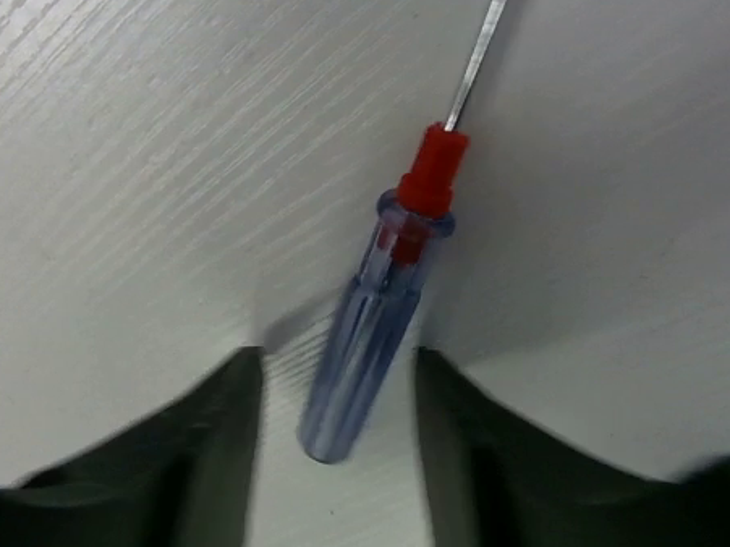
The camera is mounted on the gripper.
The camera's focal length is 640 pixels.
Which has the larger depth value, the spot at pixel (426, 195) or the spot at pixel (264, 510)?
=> The spot at pixel (264, 510).
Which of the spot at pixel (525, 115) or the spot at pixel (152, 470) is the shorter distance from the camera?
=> The spot at pixel (152, 470).
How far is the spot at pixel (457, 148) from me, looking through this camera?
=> ~12.1 centimeters.
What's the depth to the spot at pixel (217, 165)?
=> ~13.0 centimeters.
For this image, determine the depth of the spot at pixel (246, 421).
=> ~11.9 centimeters.
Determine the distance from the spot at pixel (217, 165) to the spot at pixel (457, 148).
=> ~4.9 centimeters.
